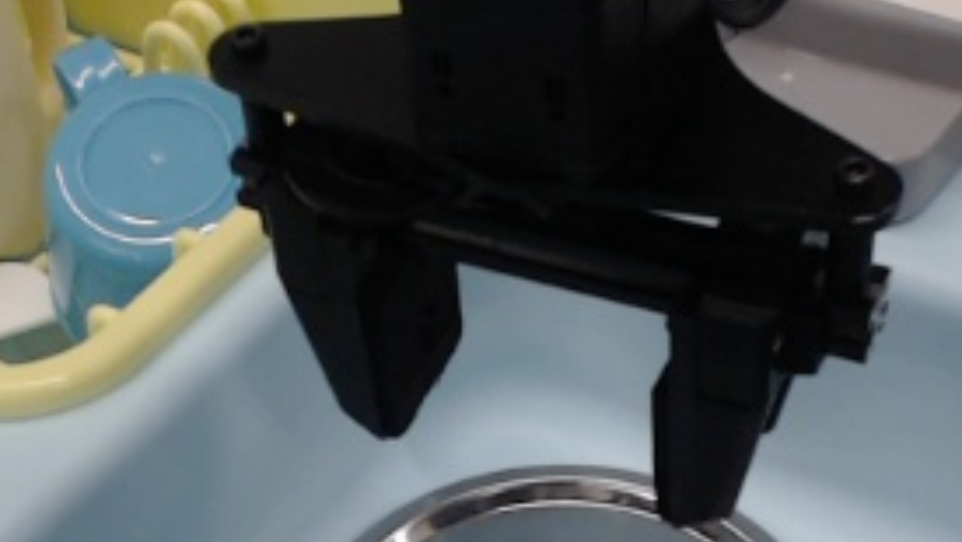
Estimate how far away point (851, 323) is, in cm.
29.3
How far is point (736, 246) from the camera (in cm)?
29.0
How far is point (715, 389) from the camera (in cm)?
30.0
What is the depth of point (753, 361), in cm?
29.2
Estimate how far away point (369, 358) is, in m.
0.33
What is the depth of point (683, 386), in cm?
30.3
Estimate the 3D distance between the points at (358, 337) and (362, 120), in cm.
4.1
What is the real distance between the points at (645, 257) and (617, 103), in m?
0.03
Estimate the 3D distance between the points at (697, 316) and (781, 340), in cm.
1.2
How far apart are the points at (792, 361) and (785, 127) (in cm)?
3.4
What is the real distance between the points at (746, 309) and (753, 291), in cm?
0.3
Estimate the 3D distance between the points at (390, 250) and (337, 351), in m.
0.02
